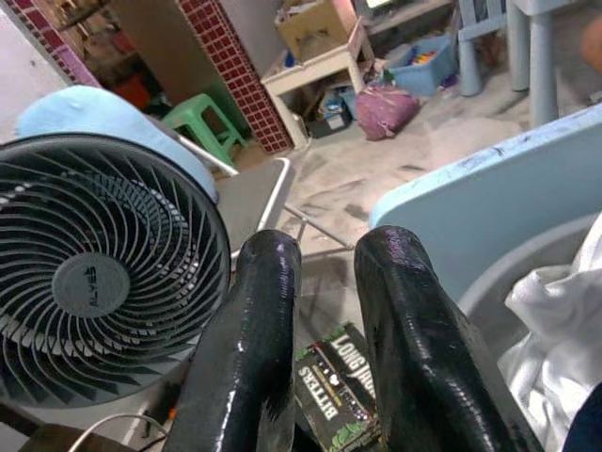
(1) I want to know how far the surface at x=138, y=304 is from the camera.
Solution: About 393 mm.
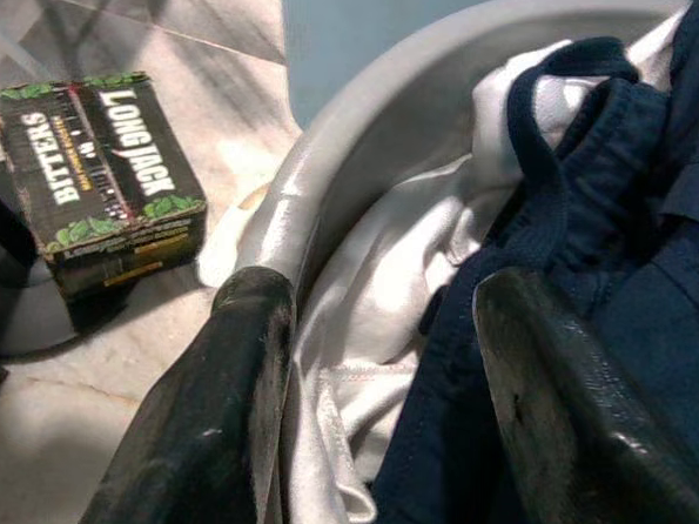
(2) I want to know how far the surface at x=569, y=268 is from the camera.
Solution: About 156 mm.
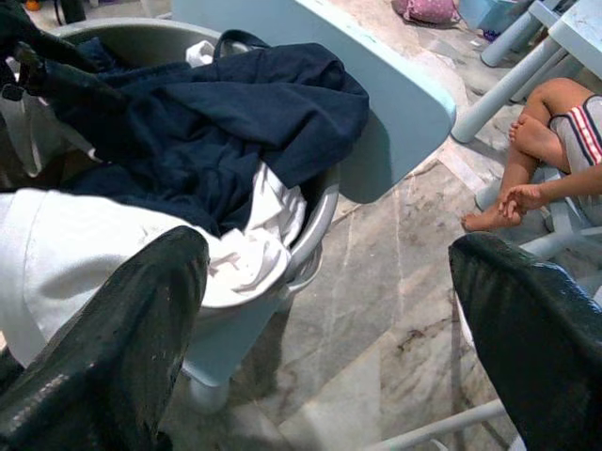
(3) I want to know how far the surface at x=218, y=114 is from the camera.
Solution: About 350 mm.
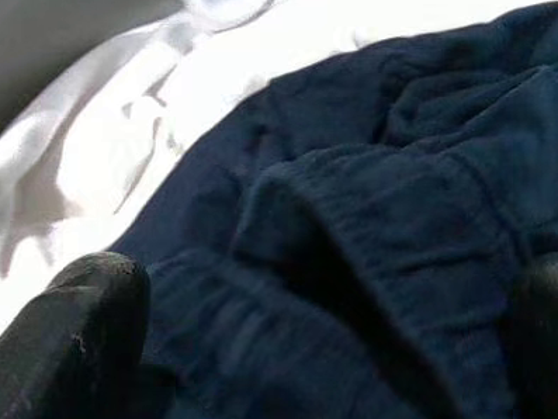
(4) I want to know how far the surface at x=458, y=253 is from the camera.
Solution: About 102 mm.
